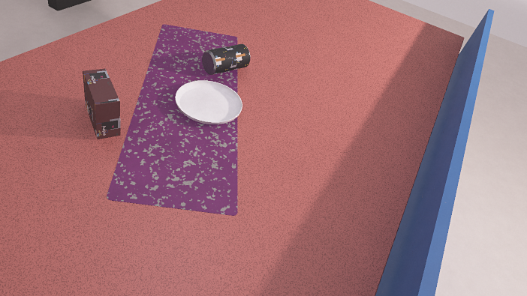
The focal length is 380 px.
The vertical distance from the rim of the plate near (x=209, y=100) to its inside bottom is 1.4 cm.
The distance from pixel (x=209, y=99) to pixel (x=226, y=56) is 14.0 cm.
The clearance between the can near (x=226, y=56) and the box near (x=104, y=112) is 28.5 cm.
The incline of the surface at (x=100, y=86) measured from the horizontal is 0 deg.
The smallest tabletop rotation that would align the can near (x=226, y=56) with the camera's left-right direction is 38 deg.
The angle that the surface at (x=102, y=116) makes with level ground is 90 deg.
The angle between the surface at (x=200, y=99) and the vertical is 90 deg.
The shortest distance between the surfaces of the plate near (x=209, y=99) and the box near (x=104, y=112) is 14.5 cm.
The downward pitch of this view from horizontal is 42 deg.
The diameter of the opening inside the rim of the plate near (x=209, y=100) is 15.9 cm.
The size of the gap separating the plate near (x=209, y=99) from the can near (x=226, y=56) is 3.7 cm.
